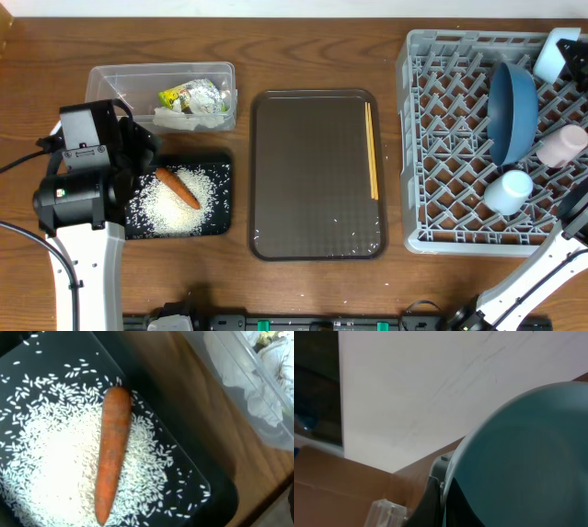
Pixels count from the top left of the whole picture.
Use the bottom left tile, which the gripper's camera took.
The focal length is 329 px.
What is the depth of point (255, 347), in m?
0.353
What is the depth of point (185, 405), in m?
0.358
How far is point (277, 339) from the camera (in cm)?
35.0
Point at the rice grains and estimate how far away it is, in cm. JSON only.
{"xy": [51, 472], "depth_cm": 31.4}
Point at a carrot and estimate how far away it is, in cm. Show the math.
Pixel: (109, 450)
Opposite edges: (106, 521), (119, 387)
Apparent size = sqrt((119 - 106)^2 + (521 - 387)^2) = 135 px
Actual size: about 12.8 cm
Depth = focal length * actual size / apparent size = 329 * 12.8 / 135 = 31.2 cm
